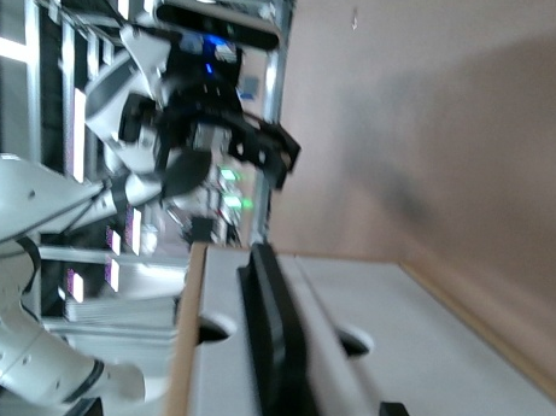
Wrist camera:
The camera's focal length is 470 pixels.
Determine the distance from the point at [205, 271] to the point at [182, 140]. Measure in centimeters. about 15.5 cm
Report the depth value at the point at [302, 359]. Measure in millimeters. about 190 mm
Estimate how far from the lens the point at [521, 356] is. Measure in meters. about 0.273 m
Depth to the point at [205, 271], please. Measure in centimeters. about 33.8 cm
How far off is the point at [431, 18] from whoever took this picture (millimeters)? about 461 mm
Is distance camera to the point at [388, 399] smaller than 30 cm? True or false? true
